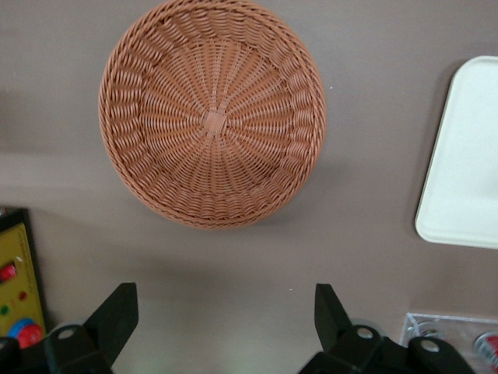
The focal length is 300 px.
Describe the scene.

A round woven basket and a white rectangular object with rounded corners rest on a plain greyish surface. A yellow box with colored buttons is partly visible at the left edge, and a clear container with something inside is at the lower right. Two black gripper fingers reach in from the bottom.

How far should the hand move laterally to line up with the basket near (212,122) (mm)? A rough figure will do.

41 millimeters to the left

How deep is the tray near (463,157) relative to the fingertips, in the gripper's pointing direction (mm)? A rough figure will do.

278 millimeters

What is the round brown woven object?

It is a wicker-style basket.

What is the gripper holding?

The gripper isn't holding anything.

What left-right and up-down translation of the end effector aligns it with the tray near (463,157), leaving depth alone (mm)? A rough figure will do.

318 millimeters to the right / 56 millimeters up

